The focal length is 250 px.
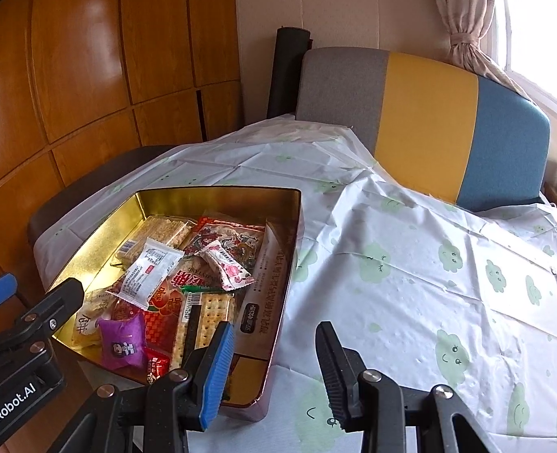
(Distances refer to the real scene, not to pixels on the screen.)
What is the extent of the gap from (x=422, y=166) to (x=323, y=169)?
1.886 ft

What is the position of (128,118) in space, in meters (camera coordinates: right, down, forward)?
(-0.604, -0.466, 0.825)

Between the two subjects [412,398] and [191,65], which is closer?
[412,398]

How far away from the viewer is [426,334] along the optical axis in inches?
8.09

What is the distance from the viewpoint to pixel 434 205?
0.41 metres

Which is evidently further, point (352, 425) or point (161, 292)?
point (161, 292)

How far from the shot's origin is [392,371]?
6.99 inches

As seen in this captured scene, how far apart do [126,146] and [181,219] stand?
79.0cm

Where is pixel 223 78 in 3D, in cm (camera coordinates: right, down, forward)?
(-30.1, -85.3, 122.9)

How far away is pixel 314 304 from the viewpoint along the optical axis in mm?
243

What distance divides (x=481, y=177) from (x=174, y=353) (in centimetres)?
105.7

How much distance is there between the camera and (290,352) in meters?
0.20

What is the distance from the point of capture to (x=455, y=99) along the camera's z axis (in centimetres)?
67.1

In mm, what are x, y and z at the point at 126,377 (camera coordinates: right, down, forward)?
(-110, 103, 129)

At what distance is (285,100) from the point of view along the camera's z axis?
1105 mm

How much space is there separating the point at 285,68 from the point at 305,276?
1.12 m

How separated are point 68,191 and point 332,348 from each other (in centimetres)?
87.4

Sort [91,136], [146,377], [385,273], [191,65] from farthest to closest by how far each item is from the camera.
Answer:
[191,65]
[91,136]
[385,273]
[146,377]

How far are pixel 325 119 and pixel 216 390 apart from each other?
1.07m

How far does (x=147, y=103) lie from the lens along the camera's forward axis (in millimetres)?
881

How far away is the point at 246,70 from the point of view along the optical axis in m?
1.31

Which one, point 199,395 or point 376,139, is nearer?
point 199,395

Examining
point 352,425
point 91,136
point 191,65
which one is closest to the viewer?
point 352,425
